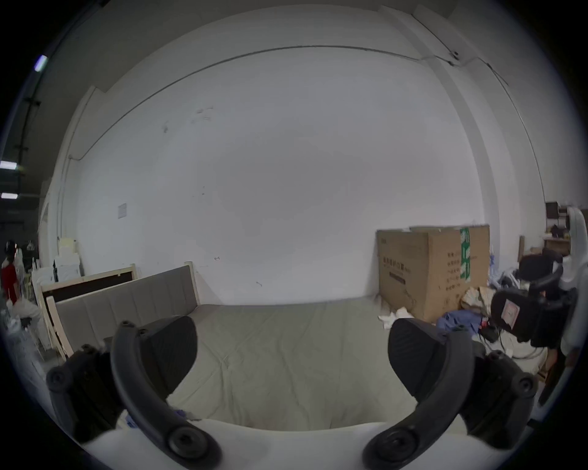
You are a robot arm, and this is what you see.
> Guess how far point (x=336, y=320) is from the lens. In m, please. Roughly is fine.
Its depth is about 0.9 meters.
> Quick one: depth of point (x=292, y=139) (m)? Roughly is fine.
Its depth is about 1.2 meters.
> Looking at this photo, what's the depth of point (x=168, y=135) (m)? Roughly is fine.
1.3 meters from the camera.
